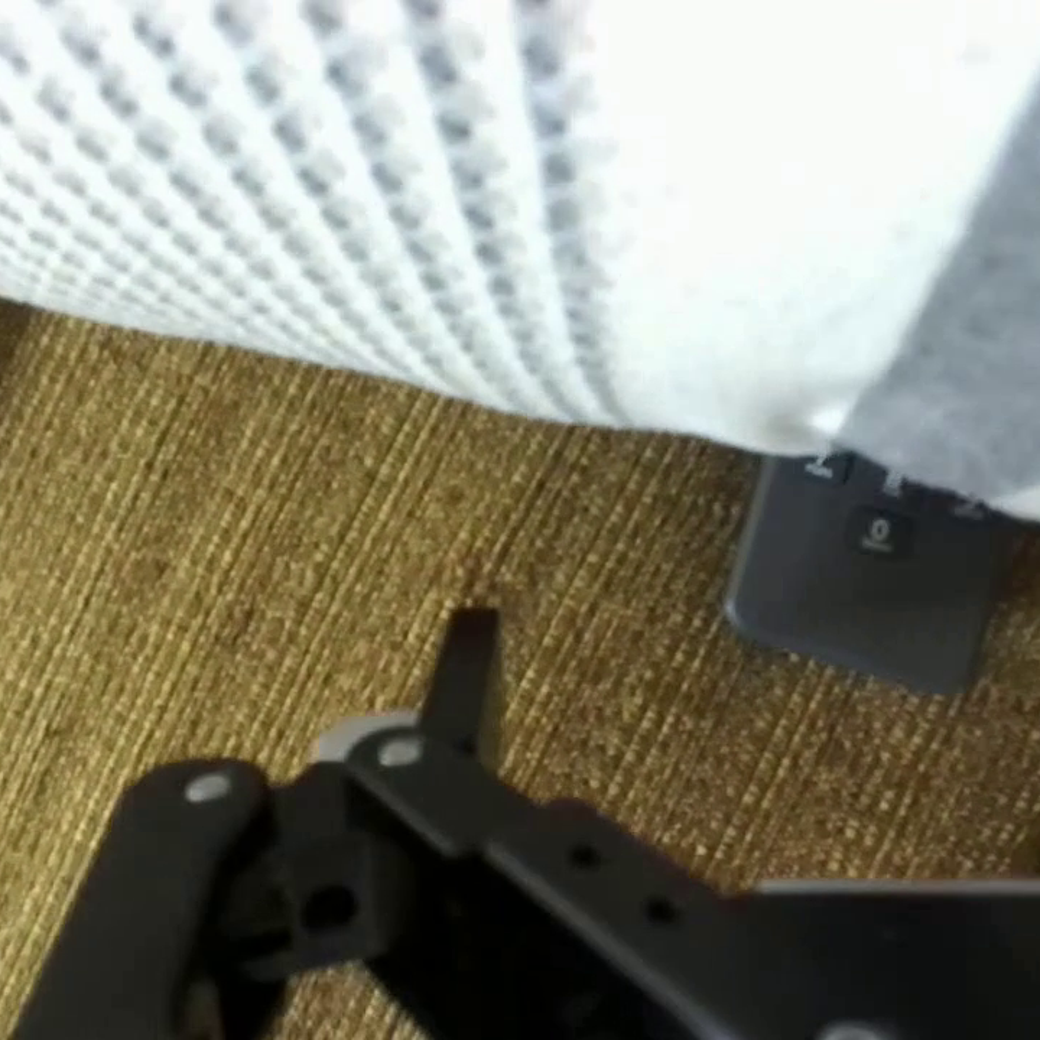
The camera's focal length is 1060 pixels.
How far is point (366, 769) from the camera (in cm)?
11.0
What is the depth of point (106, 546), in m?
0.215
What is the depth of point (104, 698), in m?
0.215
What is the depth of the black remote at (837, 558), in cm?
17.9
